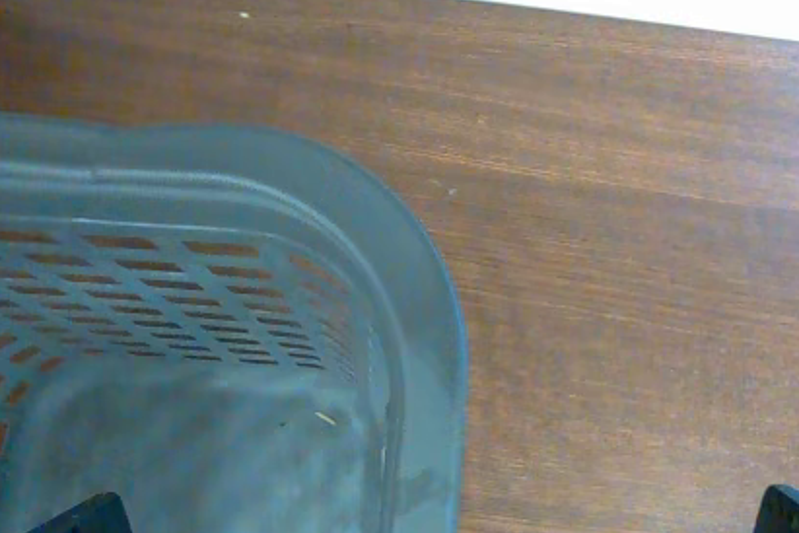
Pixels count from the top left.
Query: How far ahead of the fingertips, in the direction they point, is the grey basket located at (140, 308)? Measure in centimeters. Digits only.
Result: 20.3
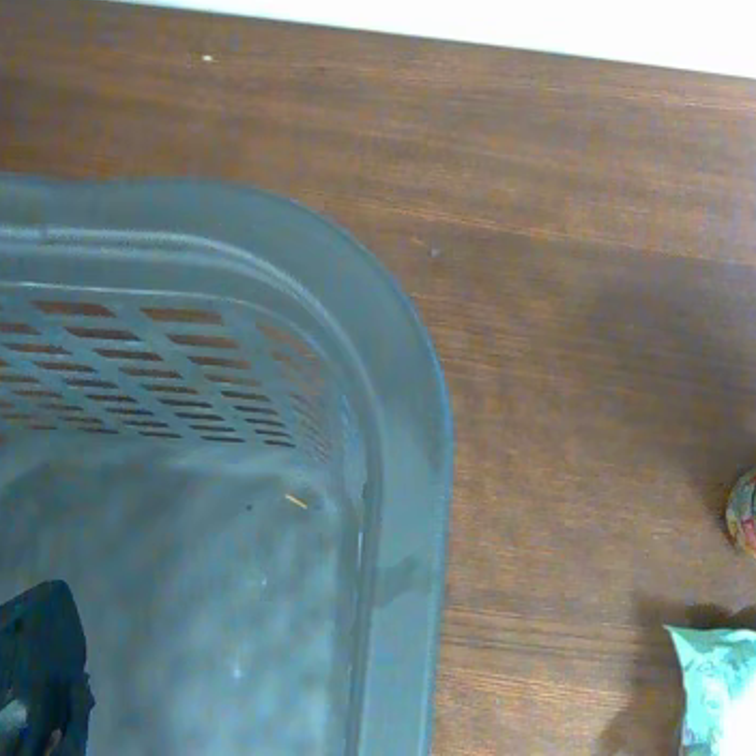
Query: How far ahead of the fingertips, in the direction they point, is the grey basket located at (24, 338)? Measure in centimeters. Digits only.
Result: 16.4
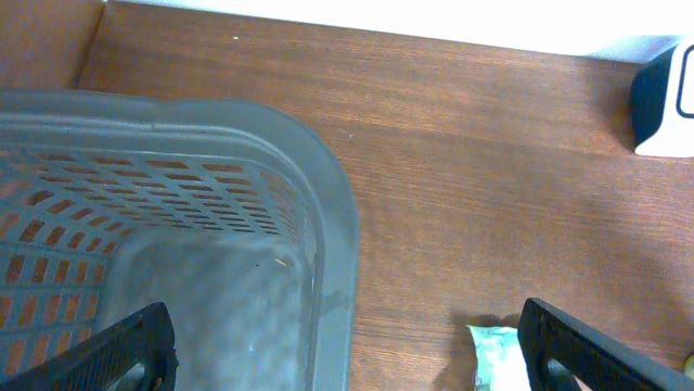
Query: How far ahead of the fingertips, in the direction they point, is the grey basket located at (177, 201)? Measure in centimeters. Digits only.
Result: 20.2
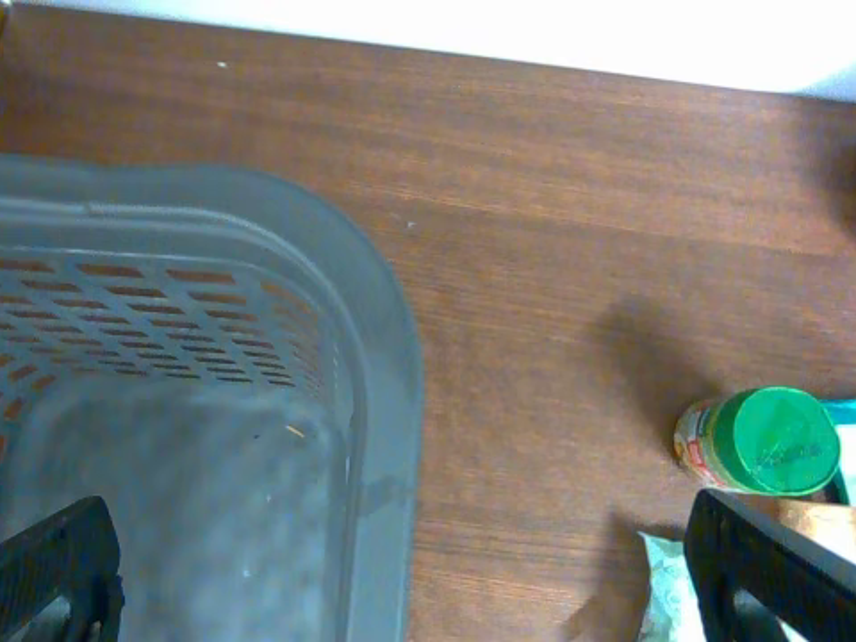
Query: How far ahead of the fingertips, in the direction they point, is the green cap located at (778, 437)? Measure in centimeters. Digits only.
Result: 21.6
